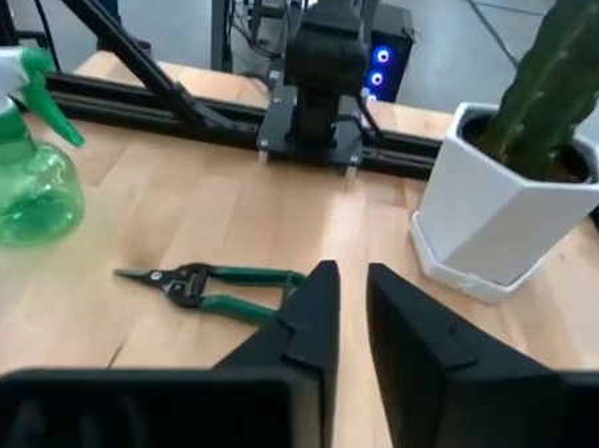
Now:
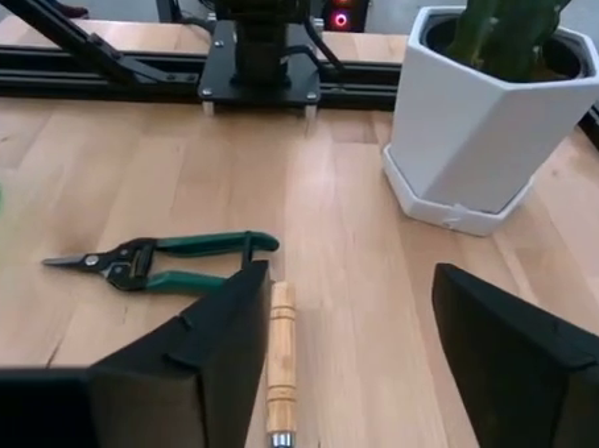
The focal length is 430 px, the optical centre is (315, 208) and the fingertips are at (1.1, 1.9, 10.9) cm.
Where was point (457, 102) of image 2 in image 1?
[481, 189]
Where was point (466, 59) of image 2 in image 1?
[493, 152]
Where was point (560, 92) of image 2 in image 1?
[568, 194]
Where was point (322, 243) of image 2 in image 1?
[350, 290]
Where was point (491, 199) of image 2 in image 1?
[502, 273]
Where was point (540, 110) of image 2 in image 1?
[550, 206]
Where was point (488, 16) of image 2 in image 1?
[516, 121]
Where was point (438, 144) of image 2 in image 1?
[462, 220]
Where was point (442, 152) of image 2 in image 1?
[465, 227]
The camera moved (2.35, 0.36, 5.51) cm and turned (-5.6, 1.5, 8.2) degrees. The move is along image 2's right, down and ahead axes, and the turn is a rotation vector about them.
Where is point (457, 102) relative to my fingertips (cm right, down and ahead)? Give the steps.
Same point in image 1: (481, 189)
Lens distortion: small
Corrected for the turn = (481, 189) rotated by (5.6, -1.5, -8.2) degrees = (463, 124)
Disparity in y = 124 - 102 = 22 px
Pixels from centre = 124 - 208 = -84 px
Depth = (focal length · move down - pixels from centre · move ahead) / disparity = (430 · 0.36 - (-84) · 5.51) / 22 = (154.8 - (-462.84)) / 22 = 617.64 / 22 = 28.1 cm
Right of the camera = (x - centre x) · depth / focal length = (457 - 315) · 28.1 / 430 = 9.3 cm
Down from the camera = (y - centre y) · depth / focal length = (102 - 208) · 28.1 / 430 = -6.9 cm
From the fingertips = (right, down, depth) - fingertips = (9.3, -6.9, 28.1) - (1.1, 1.9, 10.9) = (8.2, -8.8, 17.2) cm
Between the fingers? no
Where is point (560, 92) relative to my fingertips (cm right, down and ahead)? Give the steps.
Same point in image 1: (568, 194)
Lens distortion: small
Corrected for the turn = (568, 194) rotated by (5.6, -1.5, -8.2) degrees = (548, 117)
Disparity in y = 117 - 92 = 25 px
Pixels from centre = 117 - 208 = -91 px
Depth = (focal length · move down - pixels from centre · move ahead) / disparity = (430 · 0.36 - (-91) · 5.51) / 25 = (154.8 - (-501.41)) / 25 = 656.21 / 25 = 26.2 cm
Right of the camera = (x - centre x) · depth / focal length = (560 - 315) · 26.2 / 430 = 14.9 cm
Down from the camera = (y - centre y) · depth / focal length = (92 - 208) · 26.2 / 430 = -7.1 cm
From the fingertips = (right, down, depth) - fingertips = (14.9, -7.1, 26.2) - (1.1, 1.9, 10.9) = (13.8, -9.0, 15.3) cm
Between the fingers? no
